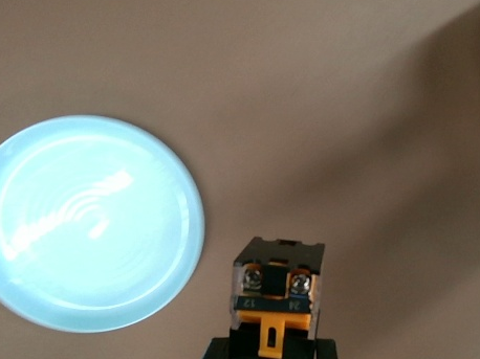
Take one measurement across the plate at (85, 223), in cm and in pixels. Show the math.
Physical span ≈ 18.6 cm
Edges: (83, 116), (83, 332)
Span in the image = 332 - 116 = 216 px
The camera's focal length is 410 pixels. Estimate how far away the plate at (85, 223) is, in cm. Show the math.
Distance from the camera = focal length × physical span / span in the image = 410 × 18.6 / 216 = 35.3 cm
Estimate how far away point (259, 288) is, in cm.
13.7
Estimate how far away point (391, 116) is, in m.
0.418
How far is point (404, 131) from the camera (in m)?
0.424
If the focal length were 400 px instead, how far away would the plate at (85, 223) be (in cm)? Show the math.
Distance from the camera = focal length × physical span / span in the image = 400 × 18.6 / 216 = 34.4 cm
